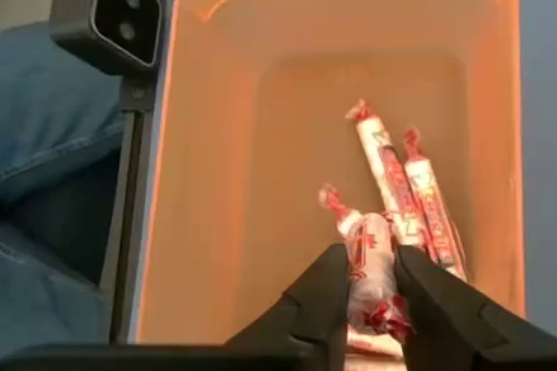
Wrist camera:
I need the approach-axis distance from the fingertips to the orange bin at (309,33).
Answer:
120 millimetres
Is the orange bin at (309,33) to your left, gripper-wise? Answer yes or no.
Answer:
yes
